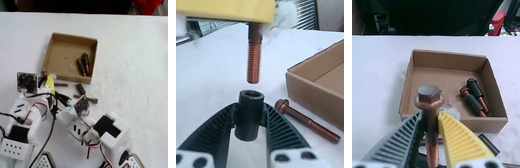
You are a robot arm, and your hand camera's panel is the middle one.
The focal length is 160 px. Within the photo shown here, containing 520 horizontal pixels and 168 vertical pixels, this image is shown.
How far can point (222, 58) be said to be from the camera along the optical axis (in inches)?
14.44

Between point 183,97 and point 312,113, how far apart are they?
0.637 ft

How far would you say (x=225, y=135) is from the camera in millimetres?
94

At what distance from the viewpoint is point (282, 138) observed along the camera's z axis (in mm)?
91

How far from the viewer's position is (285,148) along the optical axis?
8.2cm

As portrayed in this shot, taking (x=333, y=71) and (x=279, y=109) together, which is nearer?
(x=279, y=109)

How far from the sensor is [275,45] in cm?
39.2

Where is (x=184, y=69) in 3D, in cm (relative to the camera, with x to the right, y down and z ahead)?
(-16.6, -3.3, 34.3)

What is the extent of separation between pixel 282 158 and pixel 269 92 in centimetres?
15.8

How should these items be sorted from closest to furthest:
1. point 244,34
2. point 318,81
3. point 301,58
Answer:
point 318,81 < point 301,58 < point 244,34

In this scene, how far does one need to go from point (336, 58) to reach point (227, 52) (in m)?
0.246

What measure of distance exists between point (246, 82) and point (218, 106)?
0.065m

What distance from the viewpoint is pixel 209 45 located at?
18.16 inches

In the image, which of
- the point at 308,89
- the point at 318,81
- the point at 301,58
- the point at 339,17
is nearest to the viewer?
the point at 308,89

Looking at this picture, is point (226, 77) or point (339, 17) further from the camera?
point (339, 17)

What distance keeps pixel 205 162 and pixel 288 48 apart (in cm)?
33.0

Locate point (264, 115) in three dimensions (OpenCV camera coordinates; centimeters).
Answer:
(0.3, 2.3, 11.8)

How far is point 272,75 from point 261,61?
0.213 ft

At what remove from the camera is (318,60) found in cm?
23.8

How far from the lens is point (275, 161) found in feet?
0.237

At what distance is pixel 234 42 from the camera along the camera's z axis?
452 mm

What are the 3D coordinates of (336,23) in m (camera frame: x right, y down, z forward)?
(0.594, -0.475, 1.269)

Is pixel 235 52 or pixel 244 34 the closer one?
pixel 235 52
